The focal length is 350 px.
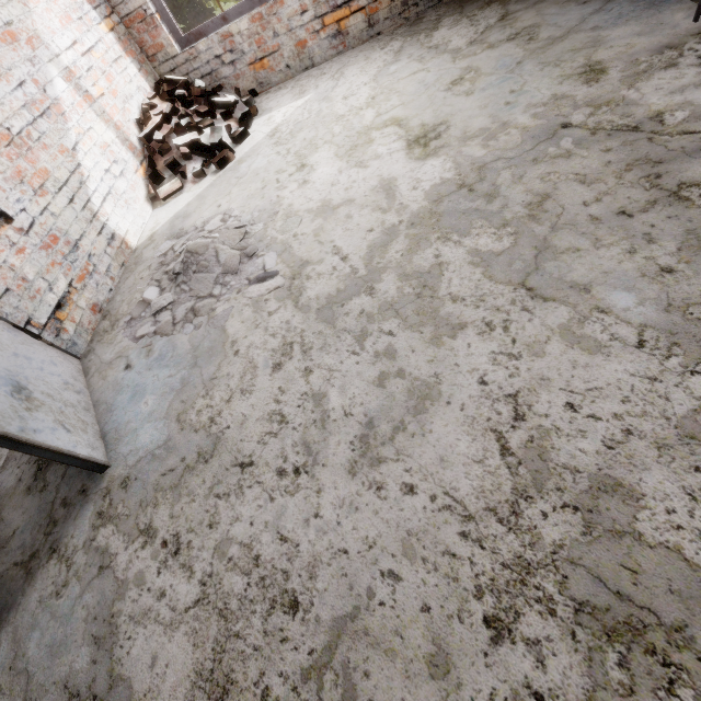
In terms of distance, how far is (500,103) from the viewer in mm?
2506

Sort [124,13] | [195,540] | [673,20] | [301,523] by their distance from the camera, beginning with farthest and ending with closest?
[124,13] → [673,20] → [195,540] → [301,523]

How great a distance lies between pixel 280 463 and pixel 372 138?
2.66 metres

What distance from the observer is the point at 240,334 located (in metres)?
2.20

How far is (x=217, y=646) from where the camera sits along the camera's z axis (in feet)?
4.32

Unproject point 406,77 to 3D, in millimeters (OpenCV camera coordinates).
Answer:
(526, -2546, 3266)

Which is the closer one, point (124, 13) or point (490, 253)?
point (490, 253)

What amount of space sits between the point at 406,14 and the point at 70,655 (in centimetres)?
593

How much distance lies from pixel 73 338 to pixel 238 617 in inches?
96.9

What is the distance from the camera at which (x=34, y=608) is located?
5.56 feet

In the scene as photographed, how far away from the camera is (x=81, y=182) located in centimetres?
306

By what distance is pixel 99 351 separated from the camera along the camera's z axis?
2695 mm

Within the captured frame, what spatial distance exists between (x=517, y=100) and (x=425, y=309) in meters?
1.85

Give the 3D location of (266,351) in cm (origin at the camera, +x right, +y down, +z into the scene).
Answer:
(-49, 0, 204)

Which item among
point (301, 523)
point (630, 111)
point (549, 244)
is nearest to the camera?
point (301, 523)

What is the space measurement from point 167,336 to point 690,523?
2.78m

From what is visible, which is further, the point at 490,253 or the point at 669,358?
the point at 490,253

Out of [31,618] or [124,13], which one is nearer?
[31,618]

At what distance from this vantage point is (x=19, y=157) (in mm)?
2621

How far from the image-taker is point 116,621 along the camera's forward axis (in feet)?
4.96

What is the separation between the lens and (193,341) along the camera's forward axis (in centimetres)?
234

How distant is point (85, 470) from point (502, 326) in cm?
243

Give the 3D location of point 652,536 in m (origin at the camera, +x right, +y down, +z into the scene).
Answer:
(0.90, 0.56, 1.05)
